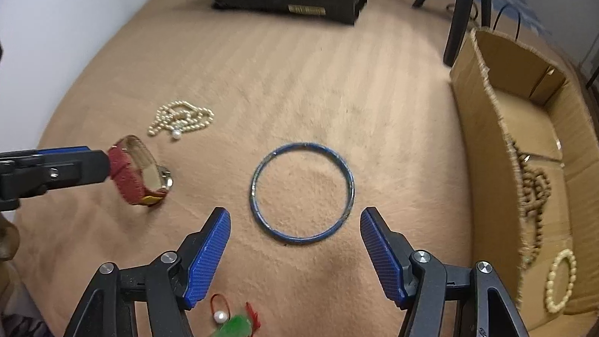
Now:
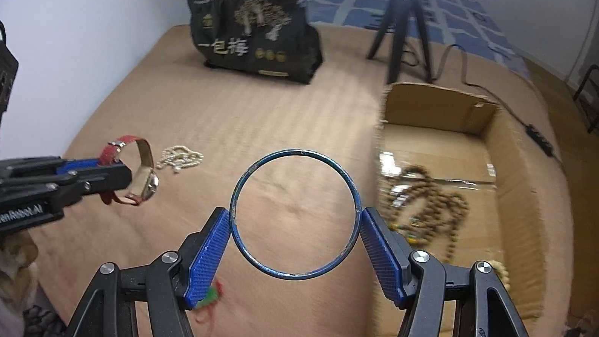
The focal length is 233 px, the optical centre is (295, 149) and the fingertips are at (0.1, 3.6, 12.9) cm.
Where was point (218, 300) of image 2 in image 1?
[253, 334]
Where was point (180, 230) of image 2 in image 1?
[186, 225]
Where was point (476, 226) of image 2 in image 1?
[553, 209]
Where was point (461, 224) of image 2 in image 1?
[543, 207]
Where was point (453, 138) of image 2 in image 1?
[523, 106]
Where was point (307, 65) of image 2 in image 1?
[353, 0]
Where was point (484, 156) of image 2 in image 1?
[551, 130]
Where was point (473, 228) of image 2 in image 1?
[551, 212]
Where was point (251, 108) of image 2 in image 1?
[280, 49]
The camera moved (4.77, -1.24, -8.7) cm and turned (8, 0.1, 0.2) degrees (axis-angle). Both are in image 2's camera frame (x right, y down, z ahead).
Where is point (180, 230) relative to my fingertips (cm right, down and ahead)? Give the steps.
In image 1: (186, 225)
Lens distortion: too large to triangulate
Depth by eye ≈ 23.0 cm
Right of the camera ≈ -13.0 cm
Down from the camera ≈ 9.2 cm
From the fingertips = (right, down, depth) - fingertips = (-13.0, 9.2, 23.0) - (0.1, 3.6, 12.9) = (-13.1, 5.6, 10.1) cm
Is that point where the fingertips would close? no
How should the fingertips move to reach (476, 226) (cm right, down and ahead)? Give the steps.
In image 1: (553, 209)
Lens distortion: too large to triangulate
Depth by eye ≈ 18.4 cm
Right of the camera ≈ 19.5 cm
Down from the camera ≈ 8.2 cm
From the fingertips = (right, down, depth) - fingertips = (19.5, 8.2, 18.4) - (0.1, 3.6, 12.9) = (19.4, 4.6, 5.5) cm
Is that point where the fingertips would close? no
